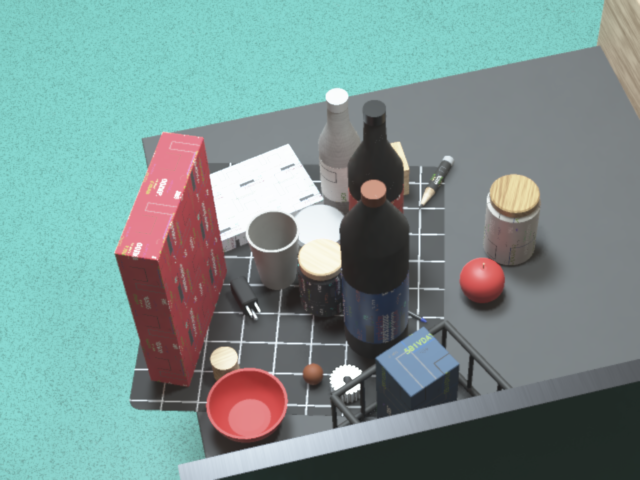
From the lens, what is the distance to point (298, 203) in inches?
74.62

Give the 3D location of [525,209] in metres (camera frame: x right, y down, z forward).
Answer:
(0.280, -0.042, 1.750)

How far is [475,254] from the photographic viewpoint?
1.862m

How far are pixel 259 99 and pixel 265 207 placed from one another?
1155 mm

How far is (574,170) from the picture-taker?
194.9 cm

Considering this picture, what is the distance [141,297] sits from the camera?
1.592 meters

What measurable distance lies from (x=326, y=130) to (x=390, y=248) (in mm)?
282

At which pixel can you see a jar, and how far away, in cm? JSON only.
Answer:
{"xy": [320, 277], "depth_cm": 172.9}

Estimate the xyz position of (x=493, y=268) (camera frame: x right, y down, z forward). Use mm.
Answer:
(240, 39, 1776)

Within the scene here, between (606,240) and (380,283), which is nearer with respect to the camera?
(380,283)

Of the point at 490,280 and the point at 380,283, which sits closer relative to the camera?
the point at 380,283

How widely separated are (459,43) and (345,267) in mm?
1581

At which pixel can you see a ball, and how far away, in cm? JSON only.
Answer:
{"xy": [313, 374], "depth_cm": 172.0}

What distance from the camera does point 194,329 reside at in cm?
173.0

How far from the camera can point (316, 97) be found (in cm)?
300.7

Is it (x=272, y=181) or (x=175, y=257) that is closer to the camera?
(x=175, y=257)

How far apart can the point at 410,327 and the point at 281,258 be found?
20.4 cm

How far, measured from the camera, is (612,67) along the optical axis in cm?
207.4

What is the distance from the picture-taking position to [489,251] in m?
1.840
